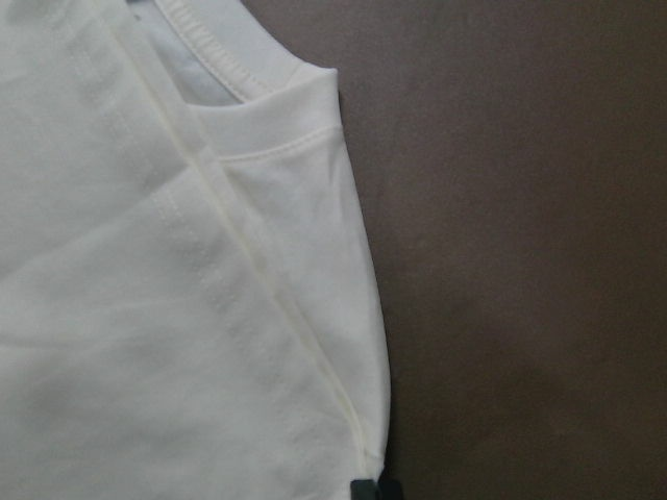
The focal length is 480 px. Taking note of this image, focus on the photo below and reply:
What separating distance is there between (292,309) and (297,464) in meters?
0.053

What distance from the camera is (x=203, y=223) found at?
0.180 m

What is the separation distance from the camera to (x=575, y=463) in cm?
16.0

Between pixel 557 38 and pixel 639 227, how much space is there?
0.253ft

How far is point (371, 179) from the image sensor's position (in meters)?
0.180

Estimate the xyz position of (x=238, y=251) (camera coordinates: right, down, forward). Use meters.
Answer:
(-0.036, 0.001, 0.178)

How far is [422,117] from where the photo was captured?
0.597 ft

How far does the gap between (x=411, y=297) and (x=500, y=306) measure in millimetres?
31

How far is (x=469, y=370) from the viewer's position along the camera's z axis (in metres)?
0.167

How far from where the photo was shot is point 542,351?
0.544ft

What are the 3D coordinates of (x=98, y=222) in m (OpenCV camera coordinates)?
(-0.090, -0.010, 0.184)

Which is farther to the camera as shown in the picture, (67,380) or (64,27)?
(64,27)

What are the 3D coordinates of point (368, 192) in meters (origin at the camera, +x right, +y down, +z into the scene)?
(0.013, -0.021, 0.180)

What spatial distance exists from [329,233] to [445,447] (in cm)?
8.4

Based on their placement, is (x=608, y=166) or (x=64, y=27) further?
(x=64, y=27)

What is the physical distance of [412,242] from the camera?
0.175 m

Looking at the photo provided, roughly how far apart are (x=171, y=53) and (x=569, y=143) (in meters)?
0.157

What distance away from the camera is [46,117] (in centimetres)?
19.2

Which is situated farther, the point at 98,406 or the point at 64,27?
the point at 64,27

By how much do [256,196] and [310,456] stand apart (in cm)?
9.5

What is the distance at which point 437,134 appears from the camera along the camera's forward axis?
0.180m
